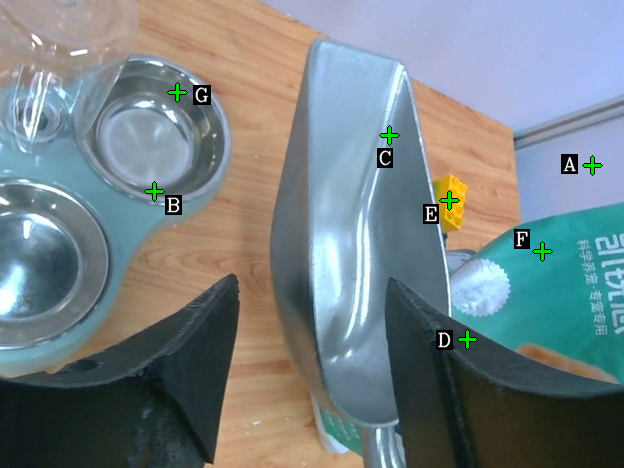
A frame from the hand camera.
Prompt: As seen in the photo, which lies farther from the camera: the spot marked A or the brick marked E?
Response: the spot marked A

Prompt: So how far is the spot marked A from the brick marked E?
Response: 45.4 centimeters

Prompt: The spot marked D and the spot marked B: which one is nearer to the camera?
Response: the spot marked D

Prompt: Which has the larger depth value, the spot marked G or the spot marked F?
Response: the spot marked G

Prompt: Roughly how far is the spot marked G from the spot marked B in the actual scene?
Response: 9.7 centimeters

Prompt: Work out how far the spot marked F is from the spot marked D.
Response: 22.7 centimeters

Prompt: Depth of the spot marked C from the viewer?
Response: 17.0 centimeters

